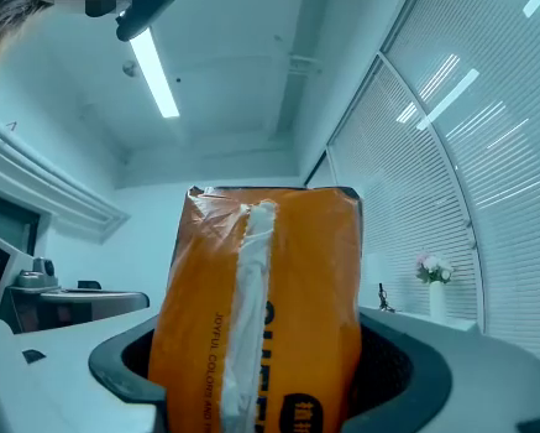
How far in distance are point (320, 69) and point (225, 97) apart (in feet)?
4.503

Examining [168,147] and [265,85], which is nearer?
[265,85]

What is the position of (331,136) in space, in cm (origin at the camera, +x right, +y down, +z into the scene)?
(66.5, -84.9, 185.7)

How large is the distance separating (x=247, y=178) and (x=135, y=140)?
2123mm

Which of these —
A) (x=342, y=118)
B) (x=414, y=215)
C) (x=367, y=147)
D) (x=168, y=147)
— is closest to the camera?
(x=414, y=215)

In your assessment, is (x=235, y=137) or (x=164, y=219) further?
(x=235, y=137)

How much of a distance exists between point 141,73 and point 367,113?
2128 millimetres

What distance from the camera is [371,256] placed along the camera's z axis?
103.1 centimetres

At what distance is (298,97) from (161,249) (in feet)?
10.123

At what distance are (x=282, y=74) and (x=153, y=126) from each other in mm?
2123

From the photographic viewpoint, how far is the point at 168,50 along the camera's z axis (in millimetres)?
1530

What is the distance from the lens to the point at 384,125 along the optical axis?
3.721 ft

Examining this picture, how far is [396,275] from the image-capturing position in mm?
1121

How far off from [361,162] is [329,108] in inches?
31.33

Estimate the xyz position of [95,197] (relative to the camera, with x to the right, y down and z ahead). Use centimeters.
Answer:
(-216.1, -23.0, 178.8)

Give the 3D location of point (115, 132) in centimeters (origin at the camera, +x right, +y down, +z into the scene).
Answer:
(-254.3, -137.7, 236.9)

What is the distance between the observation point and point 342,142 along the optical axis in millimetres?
1728

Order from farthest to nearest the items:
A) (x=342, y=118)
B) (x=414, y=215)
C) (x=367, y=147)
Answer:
(x=342, y=118) → (x=367, y=147) → (x=414, y=215)

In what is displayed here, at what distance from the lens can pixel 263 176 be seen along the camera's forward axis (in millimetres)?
2930

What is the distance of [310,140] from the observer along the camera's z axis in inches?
95.18

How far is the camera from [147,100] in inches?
81.00

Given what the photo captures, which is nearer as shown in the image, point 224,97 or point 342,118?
point 342,118

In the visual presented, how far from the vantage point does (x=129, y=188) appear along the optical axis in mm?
2635
